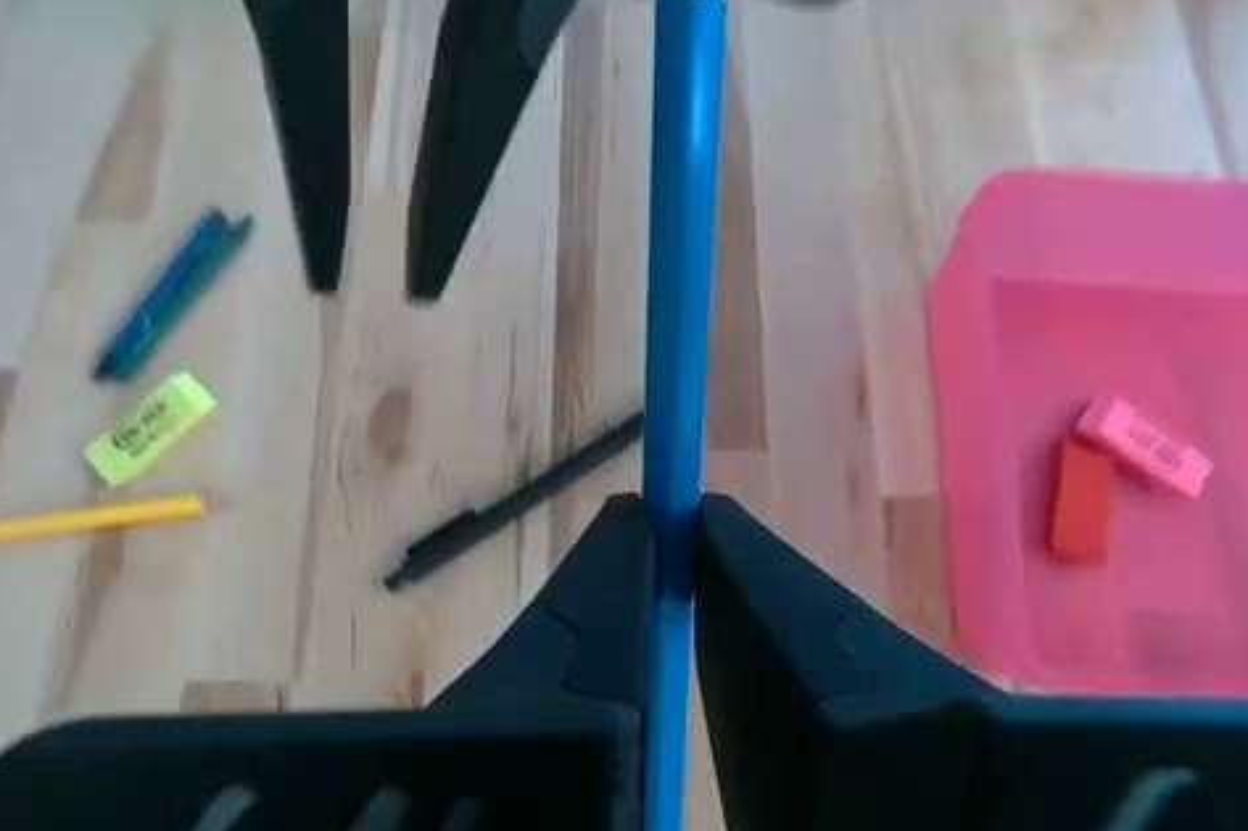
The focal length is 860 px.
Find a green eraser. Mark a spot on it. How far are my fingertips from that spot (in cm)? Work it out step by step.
Where the fingertips would meet: pixel (680, 533), depth ≈ 10.9 cm
Green eraser: pixel (178, 402), depth ≈ 34.2 cm
Forward = object depth − fingertip depth = 34.2 − 10.9 = 23.3 cm
Right of the fingertips ≈ -17.9 cm
Down from the fingertips ≈ -1.3 cm
Distance = √(forward² + right² + down²) = √(23.3² + (-17.9)² + (-1.3)²) = 29.4 cm
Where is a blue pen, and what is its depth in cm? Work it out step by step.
Location: (143, 328)
Edges: (105, 378), (223, 216)
Apparent size = √((223 − 105)² + (378 − 216)²) = 200 px
True size ≈ 8.3 cm
Depth = focal length × true size ÷ apparent size = 860 × 8.3 ÷ 200 = 35.7 cm
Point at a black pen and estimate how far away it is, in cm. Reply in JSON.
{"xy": [470, 526], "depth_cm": 33.2}
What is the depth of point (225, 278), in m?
0.366
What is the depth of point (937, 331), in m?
0.367
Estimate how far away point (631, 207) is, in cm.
38.7
